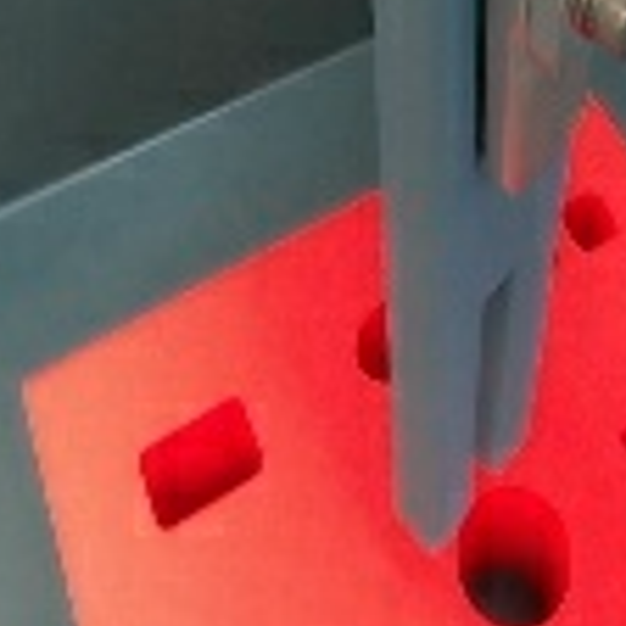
### Between the surface at (204, 572) and the surface at (612, 550), what's the distance?
[A] 13 centimetres
[B] 7 centimetres
A

### From this vantage point, how far off is the surface at (612, 550)?
[A] 26 centimetres
[B] 50 centimetres
[C] 14 centimetres
A

### Determine whether the surface at (215, 226) is located at a distance greater than 30 centimetres from the camera.
[A] Yes
[B] No
A

### How far back from the lens is the surface at (53, 360)?
[A] 18 centimetres
[B] 77 centimetres
[C] 37 centimetres
C

### How far off is the surface at (81, 220) from the surface at (215, 226)?
[A] 6 centimetres
[B] 1 centimetre
[C] 2 centimetres
[D] 4 centimetres
A

